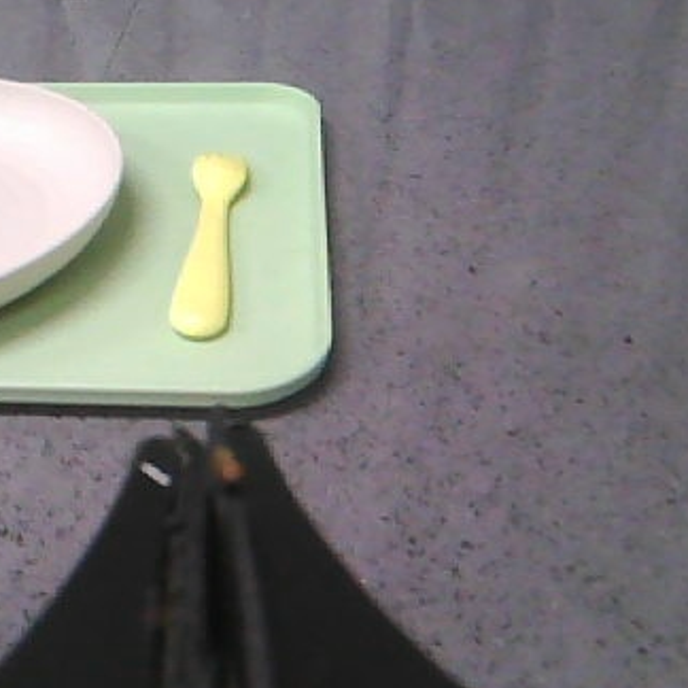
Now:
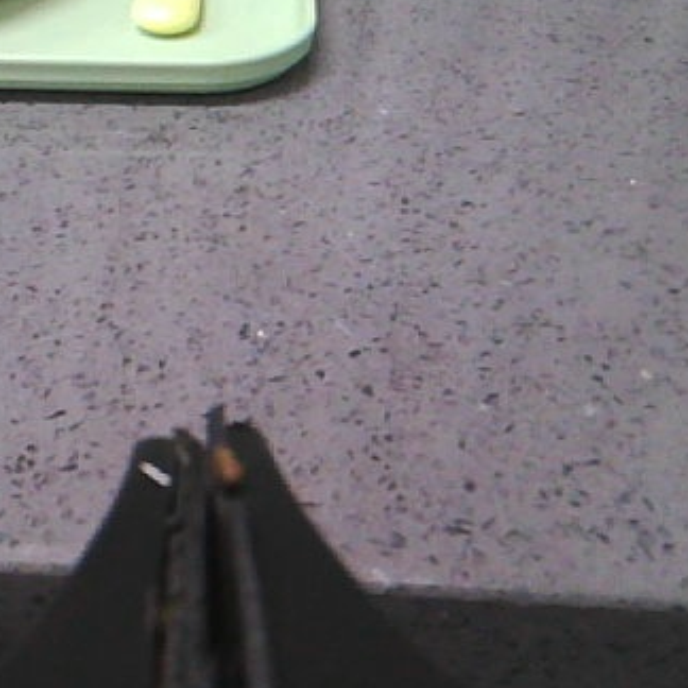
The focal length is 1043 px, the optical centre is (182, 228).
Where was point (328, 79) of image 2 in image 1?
[342, 387]
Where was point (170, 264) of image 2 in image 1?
hidden
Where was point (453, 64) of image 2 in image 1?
[453, 369]
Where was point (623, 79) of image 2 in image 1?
[604, 390]
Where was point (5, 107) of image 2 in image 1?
[60, 422]
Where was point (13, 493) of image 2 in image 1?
out of view
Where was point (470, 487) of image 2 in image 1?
out of view
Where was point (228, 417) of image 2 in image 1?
out of view
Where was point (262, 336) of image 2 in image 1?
out of view
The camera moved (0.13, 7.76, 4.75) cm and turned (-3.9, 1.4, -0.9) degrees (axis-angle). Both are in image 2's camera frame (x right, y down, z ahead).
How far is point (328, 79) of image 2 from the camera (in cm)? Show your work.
Same point in image 1: (342, 387)
Lens distortion: small
Corrected for the turn = (342, 387) rotated by (3.9, -1.4, 0.9) degrees = (313, 317)
Shift in y = 317 - 79 = 238 px
Pixels from centre = 317 - 228 = 89 px
Depth = (focal length * move down - pixels from centre * move ahead) / shift = (1043 * 7.76 - 89 * 4.75) / 238 = (8093.68 - 422.75) / 238 = 7670.93 / 238 = 32.2 cm
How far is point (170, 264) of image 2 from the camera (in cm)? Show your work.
Same point in image 1: hidden, so can't triangulate
Depth: about 24.4 cm
